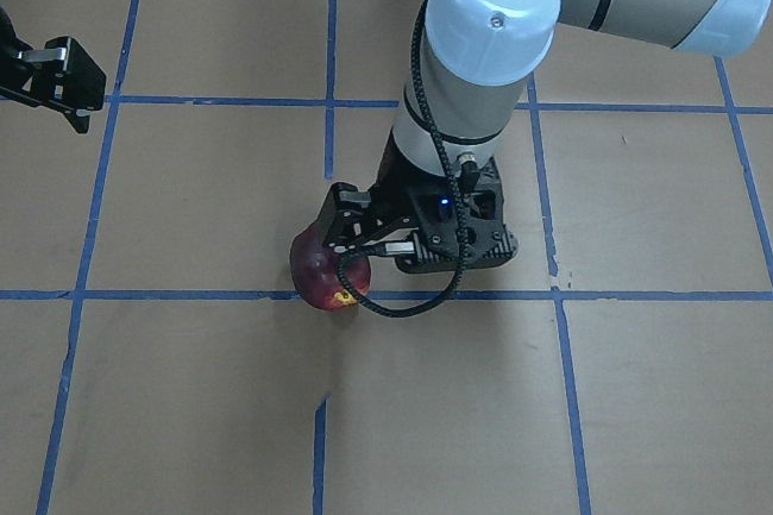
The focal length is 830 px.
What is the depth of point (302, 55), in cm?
100.0
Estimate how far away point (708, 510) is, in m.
0.76
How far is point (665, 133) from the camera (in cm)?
97.5
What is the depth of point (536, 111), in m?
0.98
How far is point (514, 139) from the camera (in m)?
0.95
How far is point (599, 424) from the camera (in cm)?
80.0
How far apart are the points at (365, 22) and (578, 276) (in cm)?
40.8
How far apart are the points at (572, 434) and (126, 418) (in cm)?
42.4
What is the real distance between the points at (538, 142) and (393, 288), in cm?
24.7
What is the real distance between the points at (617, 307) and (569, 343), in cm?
7.0
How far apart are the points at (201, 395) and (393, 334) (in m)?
0.20
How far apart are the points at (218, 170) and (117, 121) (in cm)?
13.7
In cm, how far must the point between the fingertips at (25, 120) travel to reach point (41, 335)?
27.6
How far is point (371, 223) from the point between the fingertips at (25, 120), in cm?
28.1
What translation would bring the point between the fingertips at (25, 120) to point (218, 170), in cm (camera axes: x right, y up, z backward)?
9.0, -3.8, -27.7
